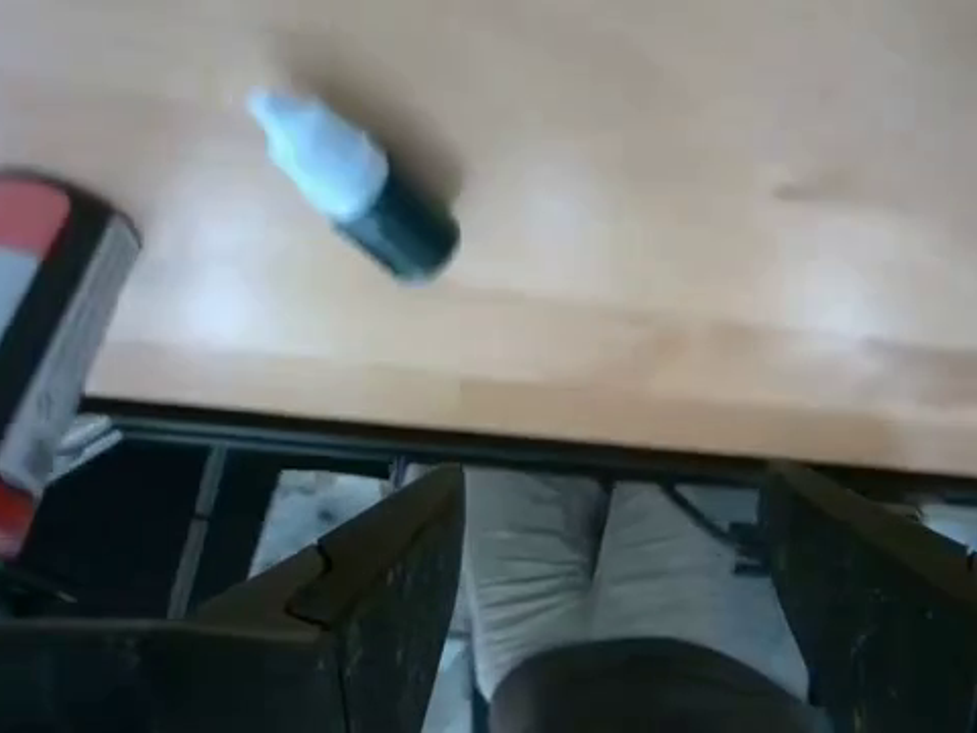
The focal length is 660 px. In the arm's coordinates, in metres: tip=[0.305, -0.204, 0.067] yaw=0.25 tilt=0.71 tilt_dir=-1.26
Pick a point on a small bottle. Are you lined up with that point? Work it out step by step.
Small bottle: at (324, 151)
Going straight down, the gripper lands at: (561, 158)
Offset right in the picture ≈ -0.047 m
Offset up in the picture ≈ 0.015 m
Picture right, in the arm's axes = (cos(yaw), sin(yaw)) = (cos(0.25), sin(0.25)) = (0.969, 0.247)
Picture up, in the arm's axes = (-sin(yaw), cos(yaw)) = (-0.247, 0.969)
Move = offset right * picture right + offset up * picture up = -0.047 * (0.969, 0.247) + 0.015 * (-0.247, 0.969) = (-0.049, 0.003) m
Target = tip + move = (0.305, -0.204) + (-0.049, 0.003) = (0.256, -0.201) m
Length of the move = sqrt((-0.049)^2 + 0.003^2) = 0.049 m
Lined up (within 0.02 m)? 0.049 >= 0.02, so no
